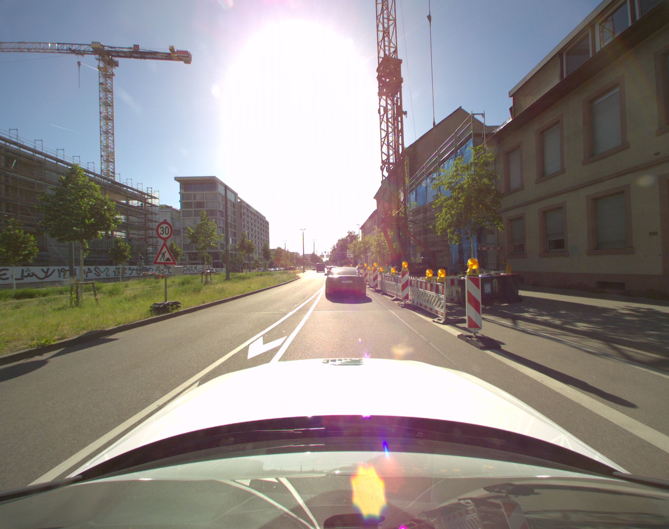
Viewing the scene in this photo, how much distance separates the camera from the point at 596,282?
9.65 m

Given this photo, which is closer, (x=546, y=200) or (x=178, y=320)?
(x=178, y=320)

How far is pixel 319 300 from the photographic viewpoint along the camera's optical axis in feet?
35.3

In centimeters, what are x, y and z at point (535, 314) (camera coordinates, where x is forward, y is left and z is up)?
(717, -561, -146)

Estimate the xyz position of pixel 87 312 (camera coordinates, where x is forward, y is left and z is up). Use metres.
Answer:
(7.92, 7.96, -1.54)

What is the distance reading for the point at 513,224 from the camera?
555 inches

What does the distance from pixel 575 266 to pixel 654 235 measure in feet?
9.05

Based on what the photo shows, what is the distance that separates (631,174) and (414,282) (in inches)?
316

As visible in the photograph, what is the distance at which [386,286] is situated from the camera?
1264 cm

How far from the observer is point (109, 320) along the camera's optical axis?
6.47 metres

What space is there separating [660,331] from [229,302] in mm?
12476

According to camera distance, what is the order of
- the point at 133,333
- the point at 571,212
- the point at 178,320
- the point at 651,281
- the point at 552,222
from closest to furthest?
1. the point at 133,333
2. the point at 178,320
3. the point at 651,281
4. the point at 571,212
5. the point at 552,222

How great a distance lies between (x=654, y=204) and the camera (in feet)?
25.8

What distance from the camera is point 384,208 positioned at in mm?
15692

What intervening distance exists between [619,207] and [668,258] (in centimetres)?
229

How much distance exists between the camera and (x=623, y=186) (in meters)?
8.65

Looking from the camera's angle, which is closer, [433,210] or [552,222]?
[552,222]

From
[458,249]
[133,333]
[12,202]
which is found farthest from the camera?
[12,202]

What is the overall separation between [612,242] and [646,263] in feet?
4.39

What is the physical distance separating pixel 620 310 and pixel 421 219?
1045cm

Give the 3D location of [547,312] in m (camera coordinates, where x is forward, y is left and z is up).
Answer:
(7.31, -6.07, -1.42)

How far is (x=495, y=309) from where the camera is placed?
8280 millimetres

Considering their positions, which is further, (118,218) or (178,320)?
(118,218)
